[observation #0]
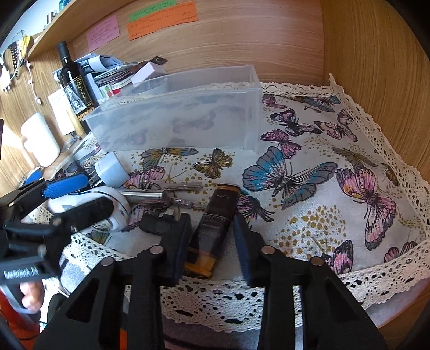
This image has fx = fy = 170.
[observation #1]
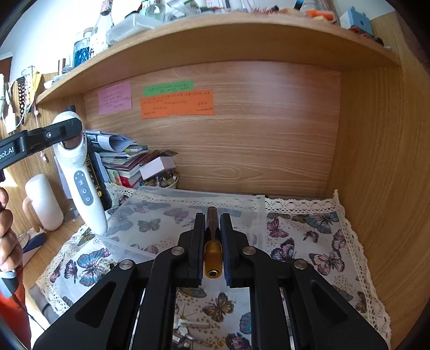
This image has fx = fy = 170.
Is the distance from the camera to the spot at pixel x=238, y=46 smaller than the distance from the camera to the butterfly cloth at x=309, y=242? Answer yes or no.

Yes

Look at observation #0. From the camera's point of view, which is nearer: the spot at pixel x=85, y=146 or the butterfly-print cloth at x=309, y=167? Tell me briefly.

The butterfly-print cloth at x=309, y=167 is closer to the camera.

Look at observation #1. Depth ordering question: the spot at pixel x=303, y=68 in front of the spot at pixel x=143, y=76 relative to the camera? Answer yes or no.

Yes

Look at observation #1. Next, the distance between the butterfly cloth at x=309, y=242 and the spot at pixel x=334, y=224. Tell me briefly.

Estimated: 0.087 meters.

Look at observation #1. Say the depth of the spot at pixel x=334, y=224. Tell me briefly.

I'd say 0.277 meters.

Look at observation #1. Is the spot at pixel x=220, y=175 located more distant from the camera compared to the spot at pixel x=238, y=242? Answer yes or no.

Yes

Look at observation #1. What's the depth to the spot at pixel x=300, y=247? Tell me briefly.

It's roughly 0.253 meters from the lens.

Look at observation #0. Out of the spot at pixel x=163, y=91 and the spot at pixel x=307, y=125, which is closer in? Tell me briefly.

The spot at pixel x=307, y=125 is closest.

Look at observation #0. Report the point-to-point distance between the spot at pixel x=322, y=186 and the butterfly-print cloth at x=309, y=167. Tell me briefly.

approx 0.043 meters

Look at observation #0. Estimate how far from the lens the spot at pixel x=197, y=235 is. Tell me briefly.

The camera is 0.113 meters from the spot at pixel x=197, y=235.

